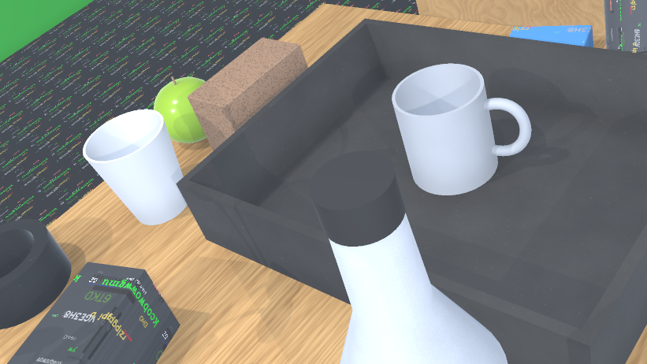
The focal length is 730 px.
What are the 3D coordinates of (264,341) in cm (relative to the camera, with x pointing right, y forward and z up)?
(-4.9, 60.5, -13.2)

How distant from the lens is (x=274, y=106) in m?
0.742

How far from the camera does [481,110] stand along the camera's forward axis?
0.630 meters

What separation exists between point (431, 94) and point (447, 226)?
13.3 cm

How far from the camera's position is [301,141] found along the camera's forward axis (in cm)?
78.4

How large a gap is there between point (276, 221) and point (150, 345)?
0.491ft

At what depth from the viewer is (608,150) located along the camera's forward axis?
2.151 feet

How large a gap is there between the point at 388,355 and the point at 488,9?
97.4cm

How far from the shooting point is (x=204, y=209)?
67.9 cm

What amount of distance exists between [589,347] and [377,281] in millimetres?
232

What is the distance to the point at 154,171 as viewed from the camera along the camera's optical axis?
28.58 inches

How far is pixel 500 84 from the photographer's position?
747 millimetres

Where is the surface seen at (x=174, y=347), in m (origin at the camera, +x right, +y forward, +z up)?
(-0.128, 0.629, -0.142)

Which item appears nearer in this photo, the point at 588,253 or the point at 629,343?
the point at 629,343

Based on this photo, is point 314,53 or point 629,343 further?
point 314,53

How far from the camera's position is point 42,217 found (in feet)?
8.492

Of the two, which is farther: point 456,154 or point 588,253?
point 456,154

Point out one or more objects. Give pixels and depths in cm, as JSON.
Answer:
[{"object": "mug", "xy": [456, 135], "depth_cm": 62.7}, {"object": "cup", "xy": [140, 169], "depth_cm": 71.5}]
